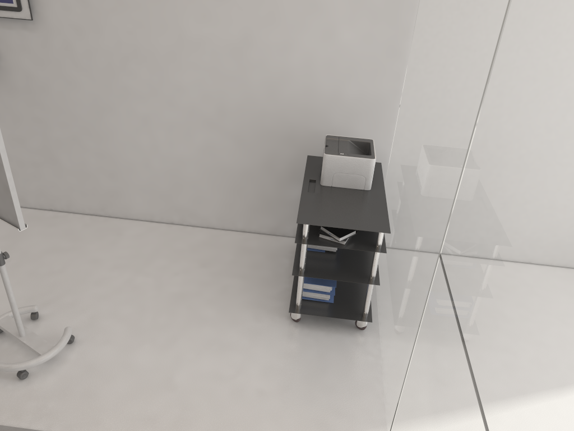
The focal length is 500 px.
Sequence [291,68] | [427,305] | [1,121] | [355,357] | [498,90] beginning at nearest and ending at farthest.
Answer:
[498,90]
[427,305]
[355,357]
[291,68]
[1,121]

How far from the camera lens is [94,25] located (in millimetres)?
3604

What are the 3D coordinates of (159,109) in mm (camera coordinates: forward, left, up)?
(3891, 998, 831)

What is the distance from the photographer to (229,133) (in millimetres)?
3933

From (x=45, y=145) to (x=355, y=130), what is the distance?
2.57 meters

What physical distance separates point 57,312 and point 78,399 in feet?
2.62

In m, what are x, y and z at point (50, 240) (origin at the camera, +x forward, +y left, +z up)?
(4.12, 1.96, -0.21)

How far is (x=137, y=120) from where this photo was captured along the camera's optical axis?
3.96 m

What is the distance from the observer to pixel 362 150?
3.57 metres

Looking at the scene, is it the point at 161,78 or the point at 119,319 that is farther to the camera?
the point at 161,78

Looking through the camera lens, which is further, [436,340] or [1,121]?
[1,121]

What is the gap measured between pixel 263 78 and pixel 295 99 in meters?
0.28

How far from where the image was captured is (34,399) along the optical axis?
2.83 m

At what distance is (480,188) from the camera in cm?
164

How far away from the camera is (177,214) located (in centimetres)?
439

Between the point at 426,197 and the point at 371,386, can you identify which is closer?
the point at 426,197

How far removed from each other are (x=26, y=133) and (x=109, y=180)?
29.5 inches

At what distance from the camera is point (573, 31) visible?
1122 millimetres

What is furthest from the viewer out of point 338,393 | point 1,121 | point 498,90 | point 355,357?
point 1,121

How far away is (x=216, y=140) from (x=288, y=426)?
7.29ft

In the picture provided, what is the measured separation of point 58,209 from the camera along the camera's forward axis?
449 cm

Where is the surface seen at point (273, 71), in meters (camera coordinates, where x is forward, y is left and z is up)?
(3.64, 0.10, 1.05)

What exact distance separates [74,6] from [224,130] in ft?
4.47
